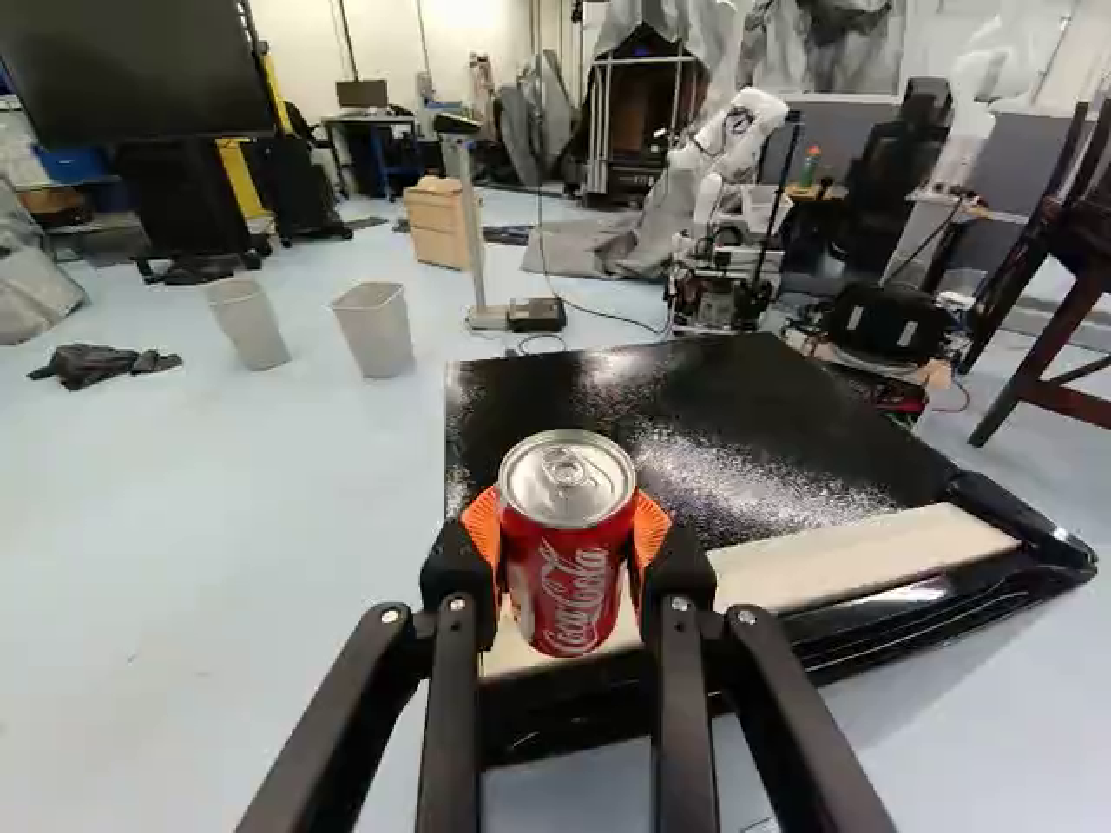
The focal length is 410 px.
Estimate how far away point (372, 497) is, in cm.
140.1
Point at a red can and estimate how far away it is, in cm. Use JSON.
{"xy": [565, 481], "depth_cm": 18.0}
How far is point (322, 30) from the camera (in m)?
5.04
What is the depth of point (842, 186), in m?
2.45
